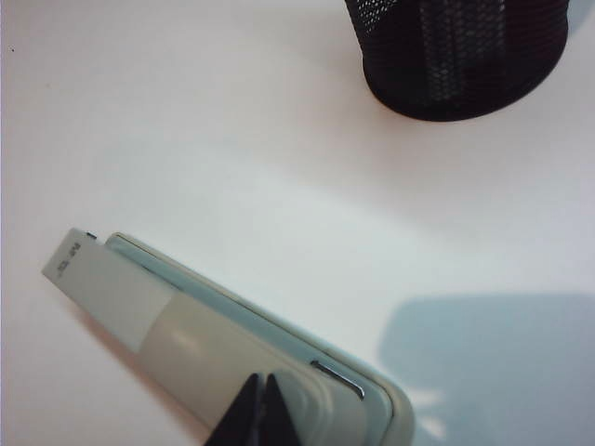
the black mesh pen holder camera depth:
15.4 centimetres
